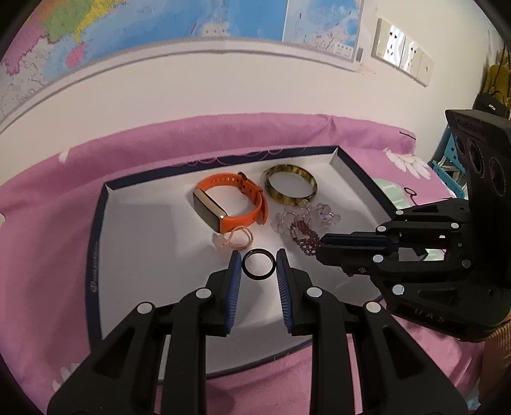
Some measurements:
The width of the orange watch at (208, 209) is 2.6 inches.
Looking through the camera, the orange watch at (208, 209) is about 6.3 inches away.
